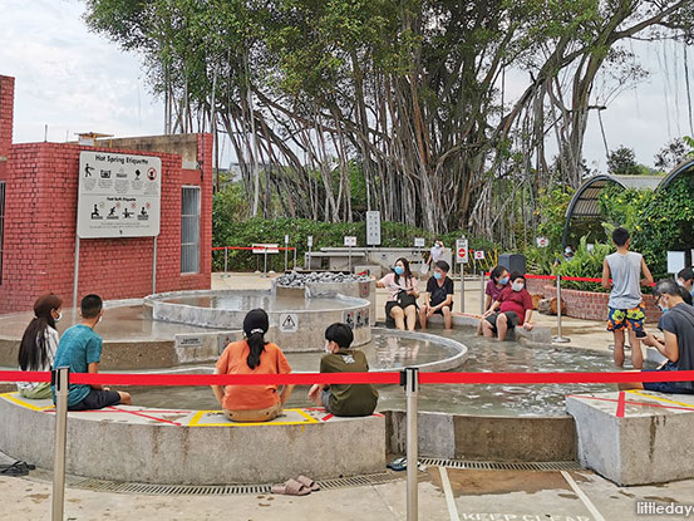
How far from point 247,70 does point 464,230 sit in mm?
10457

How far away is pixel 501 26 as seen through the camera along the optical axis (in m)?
23.7

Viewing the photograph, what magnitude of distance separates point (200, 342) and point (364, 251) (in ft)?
56.1

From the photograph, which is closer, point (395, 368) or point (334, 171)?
point (395, 368)

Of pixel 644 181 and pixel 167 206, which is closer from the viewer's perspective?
pixel 167 206

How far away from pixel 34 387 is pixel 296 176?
23814mm

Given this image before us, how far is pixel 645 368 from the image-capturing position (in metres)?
7.38

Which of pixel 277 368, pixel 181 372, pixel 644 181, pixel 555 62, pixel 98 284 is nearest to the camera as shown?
pixel 277 368

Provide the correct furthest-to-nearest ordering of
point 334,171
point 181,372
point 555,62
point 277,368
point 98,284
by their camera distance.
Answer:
1. point 334,171
2. point 555,62
3. point 98,284
4. point 181,372
5. point 277,368

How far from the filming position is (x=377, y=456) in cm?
451

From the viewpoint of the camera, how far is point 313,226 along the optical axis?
85.0 ft

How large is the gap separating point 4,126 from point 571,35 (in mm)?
18285

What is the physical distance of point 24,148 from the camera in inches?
387

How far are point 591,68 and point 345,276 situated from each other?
52.0 feet

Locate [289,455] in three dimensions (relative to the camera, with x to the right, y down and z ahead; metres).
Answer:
(-0.39, 1.32, 4.28)

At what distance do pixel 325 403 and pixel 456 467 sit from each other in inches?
41.6

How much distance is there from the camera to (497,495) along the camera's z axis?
13.3 feet

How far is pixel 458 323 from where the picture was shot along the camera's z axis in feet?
34.4

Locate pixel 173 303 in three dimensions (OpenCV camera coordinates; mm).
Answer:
(-2541, 626, 9233)

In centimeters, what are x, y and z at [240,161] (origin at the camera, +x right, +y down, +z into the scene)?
(-454, -421, 2679)

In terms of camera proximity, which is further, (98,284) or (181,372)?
(98,284)

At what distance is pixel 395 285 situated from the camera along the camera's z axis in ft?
33.2

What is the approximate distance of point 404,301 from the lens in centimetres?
988
